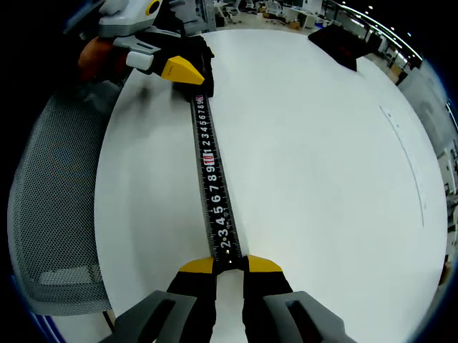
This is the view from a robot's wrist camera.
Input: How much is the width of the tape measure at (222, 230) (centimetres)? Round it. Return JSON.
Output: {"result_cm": 2}
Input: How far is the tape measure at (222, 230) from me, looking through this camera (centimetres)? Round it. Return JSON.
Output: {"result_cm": 11}
